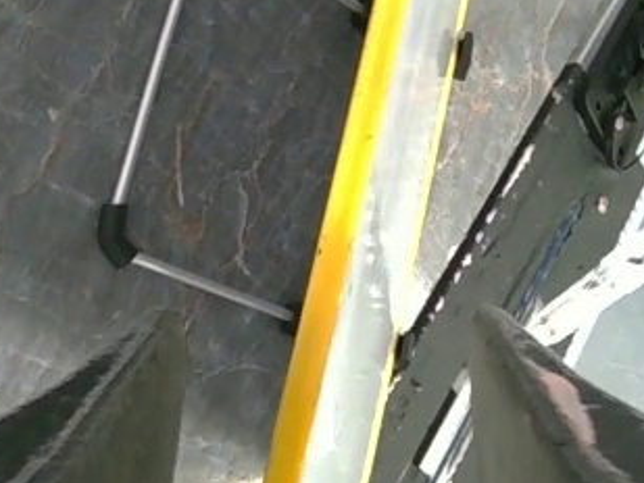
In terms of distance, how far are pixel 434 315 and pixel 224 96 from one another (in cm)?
17.5

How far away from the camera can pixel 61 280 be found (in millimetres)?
343

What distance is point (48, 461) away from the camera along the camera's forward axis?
0.282 feet

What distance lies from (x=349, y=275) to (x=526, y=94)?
41.6 cm

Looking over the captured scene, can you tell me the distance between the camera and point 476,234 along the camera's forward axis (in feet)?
1.694

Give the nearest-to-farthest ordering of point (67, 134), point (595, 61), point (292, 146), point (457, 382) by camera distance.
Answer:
point (67, 134), point (292, 146), point (457, 382), point (595, 61)

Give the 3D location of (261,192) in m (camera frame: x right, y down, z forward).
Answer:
(-0.027, -0.022, 0.407)

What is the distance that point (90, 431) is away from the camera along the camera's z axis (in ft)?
0.309

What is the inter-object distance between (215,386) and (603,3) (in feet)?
1.289

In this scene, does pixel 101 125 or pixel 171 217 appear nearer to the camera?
pixel 101 125

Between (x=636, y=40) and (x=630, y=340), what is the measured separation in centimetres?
20.8

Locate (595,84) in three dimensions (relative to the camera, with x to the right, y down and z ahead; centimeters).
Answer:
(17.9, -10.3, 58.6)

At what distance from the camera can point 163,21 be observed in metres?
0.372

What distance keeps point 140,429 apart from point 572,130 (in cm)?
51.1

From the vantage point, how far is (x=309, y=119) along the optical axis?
1.399ft

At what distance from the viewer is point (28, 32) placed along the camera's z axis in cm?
33.2

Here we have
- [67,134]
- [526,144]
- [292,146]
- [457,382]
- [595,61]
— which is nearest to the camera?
[67,134]

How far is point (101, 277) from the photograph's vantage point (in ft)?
1.162

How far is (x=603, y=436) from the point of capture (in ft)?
0.300

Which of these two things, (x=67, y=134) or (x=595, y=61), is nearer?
(x=67, y=134)

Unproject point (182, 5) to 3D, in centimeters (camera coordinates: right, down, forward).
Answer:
(-5.9, -10.0, 37.8)

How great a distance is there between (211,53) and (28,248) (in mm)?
117

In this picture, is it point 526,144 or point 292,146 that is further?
point 526,144
